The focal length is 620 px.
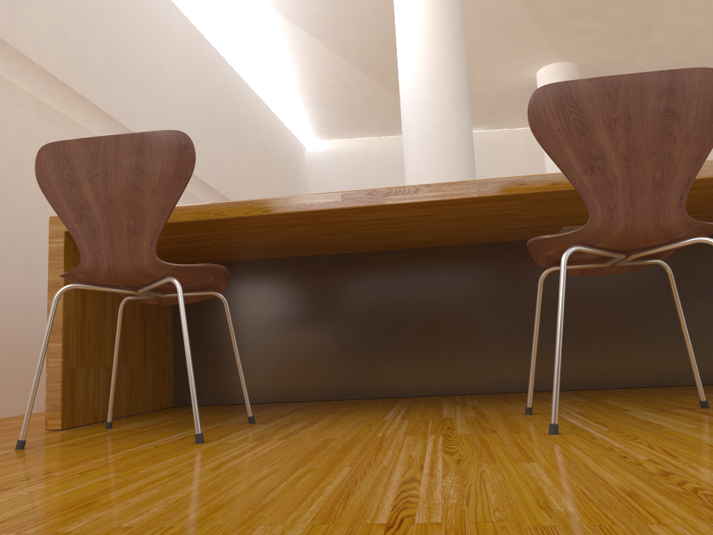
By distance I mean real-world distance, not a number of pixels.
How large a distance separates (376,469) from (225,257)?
159cm

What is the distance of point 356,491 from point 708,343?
1878 millimetres

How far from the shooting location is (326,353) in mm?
2355

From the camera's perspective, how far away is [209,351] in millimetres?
2421

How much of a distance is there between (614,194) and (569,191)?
1.26 feet

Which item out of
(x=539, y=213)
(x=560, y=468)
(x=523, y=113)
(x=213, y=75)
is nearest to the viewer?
(x=560, y=468)

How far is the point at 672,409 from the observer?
147 centimetres

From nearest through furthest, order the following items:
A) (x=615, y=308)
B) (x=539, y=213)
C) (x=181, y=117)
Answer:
(x=539, y=213) < (x=615, y=308) < (x=181, y=117)

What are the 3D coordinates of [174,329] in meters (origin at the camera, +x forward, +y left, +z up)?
(2.45, 0.72, -0.25)

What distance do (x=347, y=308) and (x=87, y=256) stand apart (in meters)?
1.13

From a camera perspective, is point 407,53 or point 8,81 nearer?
point 8,81

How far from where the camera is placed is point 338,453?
1.06m

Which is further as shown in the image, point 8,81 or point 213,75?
point 213,75

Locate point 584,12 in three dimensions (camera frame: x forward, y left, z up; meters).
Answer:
(5.42, -2.00, 2.23)

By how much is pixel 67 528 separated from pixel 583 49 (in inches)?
253

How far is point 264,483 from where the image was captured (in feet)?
2.74

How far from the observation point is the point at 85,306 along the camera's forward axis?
1856mm

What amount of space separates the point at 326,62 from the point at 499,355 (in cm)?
457

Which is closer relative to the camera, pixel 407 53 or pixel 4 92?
pixel 4 92

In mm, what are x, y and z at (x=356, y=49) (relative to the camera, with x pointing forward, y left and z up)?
(5873, 3, 2070)

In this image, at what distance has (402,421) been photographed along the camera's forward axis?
151 centimetres

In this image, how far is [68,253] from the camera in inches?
70.5

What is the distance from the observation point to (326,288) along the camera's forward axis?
94.0 inches
